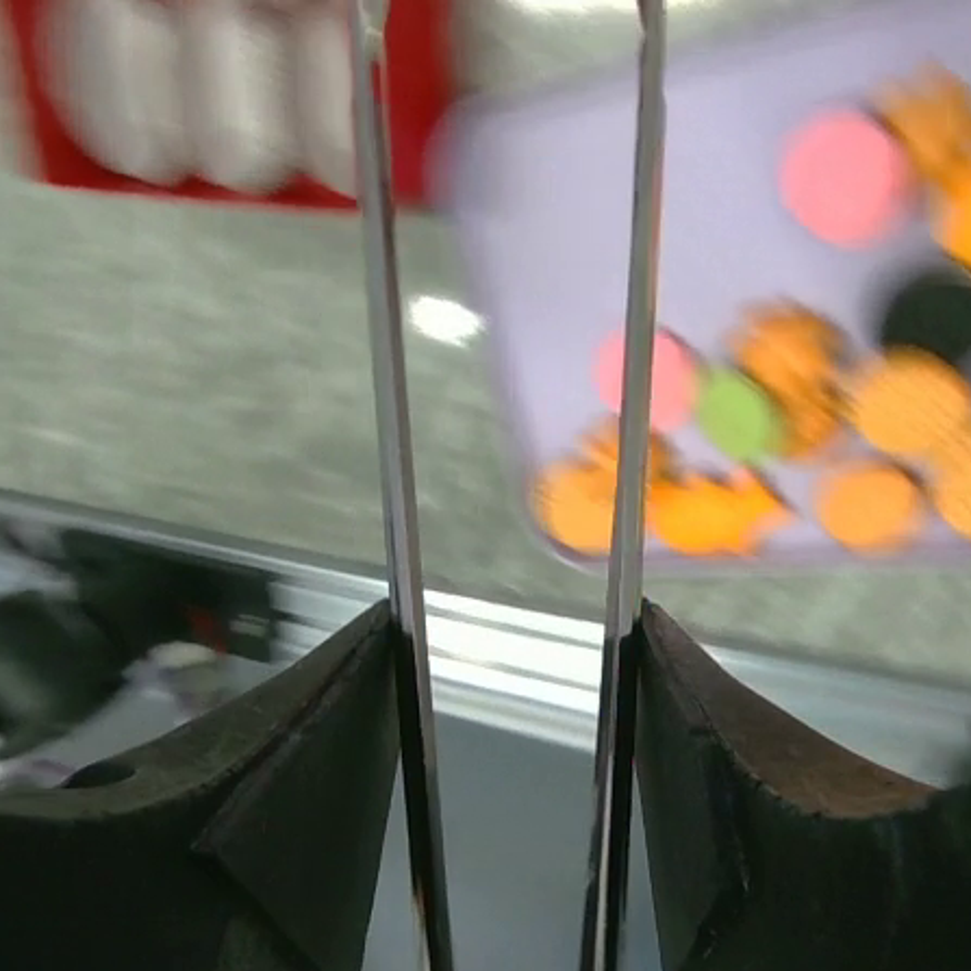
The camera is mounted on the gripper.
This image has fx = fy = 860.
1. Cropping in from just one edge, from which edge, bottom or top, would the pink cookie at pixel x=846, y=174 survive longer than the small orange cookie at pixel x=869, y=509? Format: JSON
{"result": "bottom"}
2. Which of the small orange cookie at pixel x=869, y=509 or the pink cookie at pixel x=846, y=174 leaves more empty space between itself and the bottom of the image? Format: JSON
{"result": "the pink cookie"}
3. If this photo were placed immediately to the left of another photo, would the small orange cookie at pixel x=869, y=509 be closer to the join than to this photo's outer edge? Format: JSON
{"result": "yes"}
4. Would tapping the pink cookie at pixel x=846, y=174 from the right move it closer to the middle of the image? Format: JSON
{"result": "yes"}
